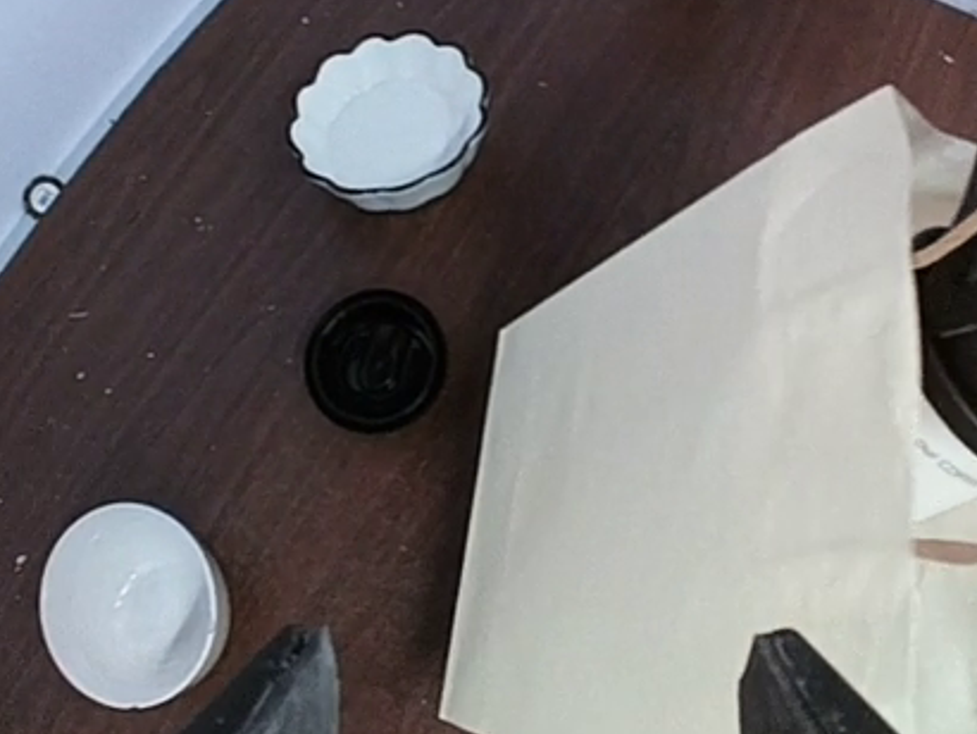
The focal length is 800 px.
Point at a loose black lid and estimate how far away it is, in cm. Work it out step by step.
Location: (372, 358)
Edge pixels: (303, 361), (446, 361)
Apparent size = 446 - 303 = 143 px
Actual size ≈ 9.0 cm
Depth = focal length * actual size / apparent size = 800 * 9.0 / 143 = 50.3 cm
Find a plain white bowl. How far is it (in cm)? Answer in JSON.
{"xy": [132, 604], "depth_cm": 41.3}
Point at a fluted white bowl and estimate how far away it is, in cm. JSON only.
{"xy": [387, 117], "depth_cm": 57.4}
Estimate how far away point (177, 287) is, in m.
0.533
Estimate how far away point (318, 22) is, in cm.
64.1
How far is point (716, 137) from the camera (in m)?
0.560
